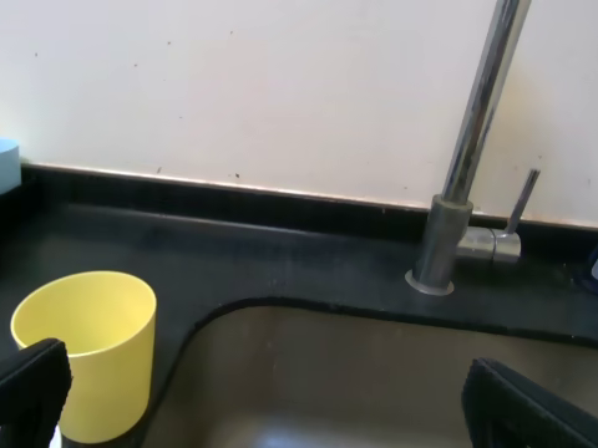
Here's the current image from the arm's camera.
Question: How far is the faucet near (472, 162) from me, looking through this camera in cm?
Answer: 37.0 cm

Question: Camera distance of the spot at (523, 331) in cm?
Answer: 38.1 cm

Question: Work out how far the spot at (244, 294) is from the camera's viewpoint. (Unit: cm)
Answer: 38.2 cm

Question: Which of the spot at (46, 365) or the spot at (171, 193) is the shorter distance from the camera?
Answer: The spot at (46, 365)

